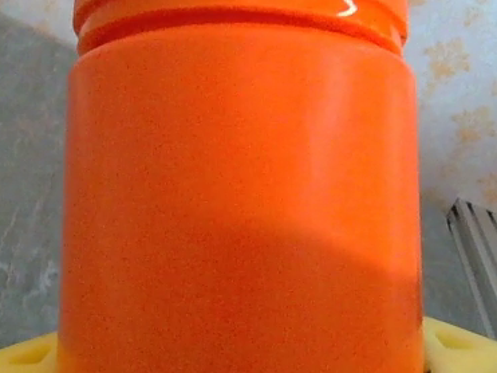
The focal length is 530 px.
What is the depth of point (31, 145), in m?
0.45
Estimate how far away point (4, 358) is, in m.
0.07
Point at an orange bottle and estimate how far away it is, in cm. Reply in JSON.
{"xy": [240, 307], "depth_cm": 5.6}
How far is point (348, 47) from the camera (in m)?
0.06
